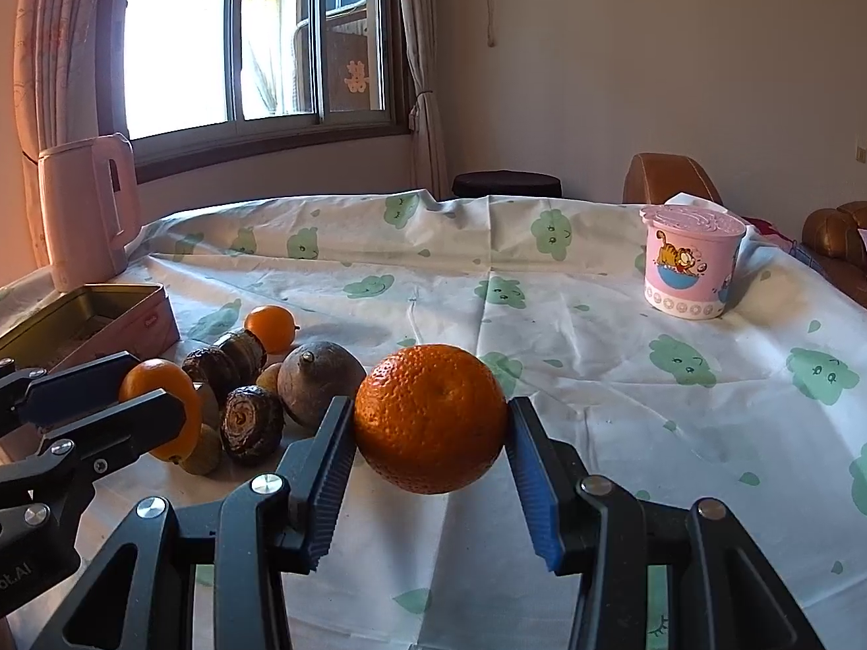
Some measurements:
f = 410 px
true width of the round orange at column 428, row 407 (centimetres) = 4.3
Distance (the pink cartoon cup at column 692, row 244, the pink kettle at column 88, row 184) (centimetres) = 71.3
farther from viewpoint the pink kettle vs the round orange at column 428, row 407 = pink kettle
